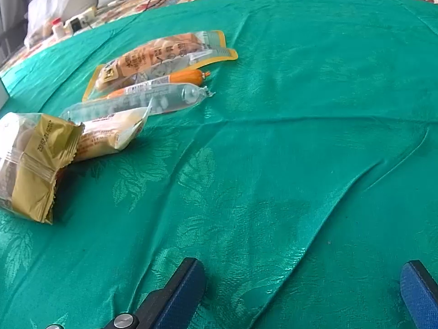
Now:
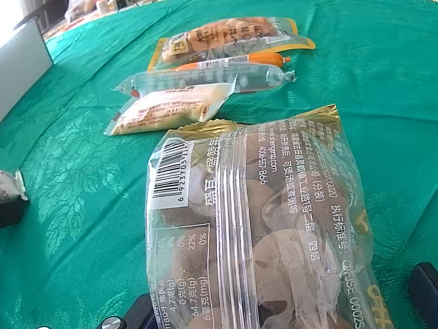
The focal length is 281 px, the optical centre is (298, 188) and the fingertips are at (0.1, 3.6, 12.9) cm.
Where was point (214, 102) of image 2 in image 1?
[127, 128]
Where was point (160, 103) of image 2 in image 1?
[86, 133]
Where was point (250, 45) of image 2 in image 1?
[173, 64]
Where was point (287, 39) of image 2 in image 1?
[209, 53]
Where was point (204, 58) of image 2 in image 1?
[133, 82]
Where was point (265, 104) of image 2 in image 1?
[182, 122]
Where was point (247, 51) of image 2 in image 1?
[170, 71]
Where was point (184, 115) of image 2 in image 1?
[104, 144]
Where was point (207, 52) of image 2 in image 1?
[136, 76]
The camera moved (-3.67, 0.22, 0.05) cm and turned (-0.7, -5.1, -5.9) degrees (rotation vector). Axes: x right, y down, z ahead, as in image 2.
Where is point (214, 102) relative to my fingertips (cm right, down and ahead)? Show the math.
Same point in image 1: (127, 128)
Lens distortion: too large to triangulate
Estimated depth: about 15.6 cm
Right of the camera: about -5.0 cm
Down from the camera: about -5.1 cm
Offset = (right, down, depth) - fingertips = (-5.0, -5.1, 15.6) - (0.1, 3.6, 12.9) = (-5.1, -8.7, 2.7) cm
Would closing now pinch that exact spot? no
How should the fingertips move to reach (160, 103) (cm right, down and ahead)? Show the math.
Same point in image 1: (86, 133)
Lens distortion: too large to triangulate
Estimated depth: about 16.3 cm
Right of the camera: about -9.1 cm
Down from the camera: about -5.6 cm
Offset = (right, down, depth) - fingertips = (-9.1, -5.6, 16.3) - (0.1, 3.6, 12.9) = (-9.2, -9.2, 3.4) cm
Would closing now pinch that exact spot? no
